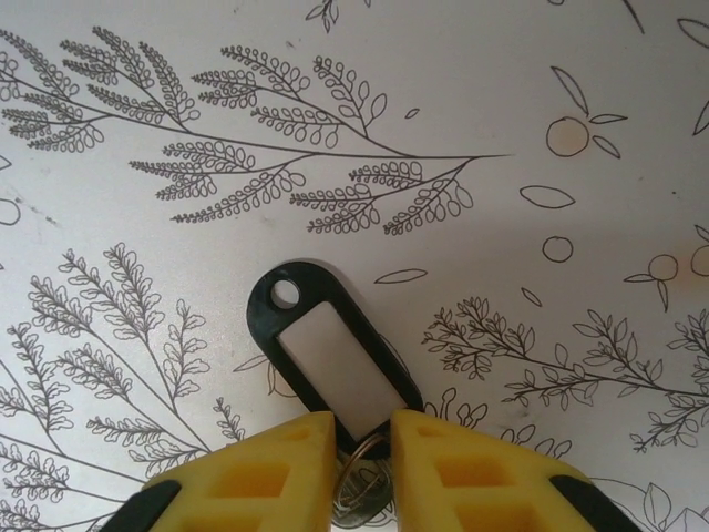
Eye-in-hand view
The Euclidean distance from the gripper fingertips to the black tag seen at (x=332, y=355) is 18 millimetres.
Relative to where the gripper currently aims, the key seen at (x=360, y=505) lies 1 millimetre to the left and 22 millimetres down.
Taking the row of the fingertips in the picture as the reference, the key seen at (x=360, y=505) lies below it.
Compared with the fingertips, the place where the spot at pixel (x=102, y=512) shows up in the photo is lower.
